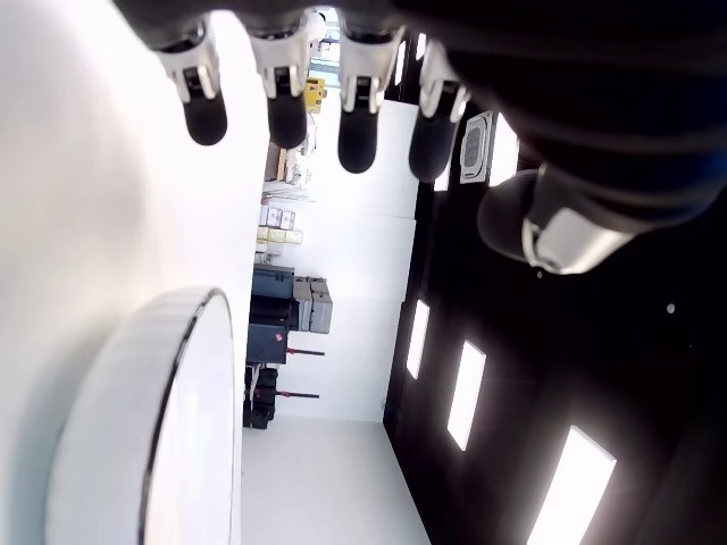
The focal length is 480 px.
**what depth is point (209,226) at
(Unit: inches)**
11.7 in

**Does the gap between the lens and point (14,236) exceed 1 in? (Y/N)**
Y

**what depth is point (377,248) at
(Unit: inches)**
202.8 in

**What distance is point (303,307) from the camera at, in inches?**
190.6 in

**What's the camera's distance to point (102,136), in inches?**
4.3 in

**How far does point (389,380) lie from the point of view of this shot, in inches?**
213.3 in

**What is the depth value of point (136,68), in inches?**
4.8 in

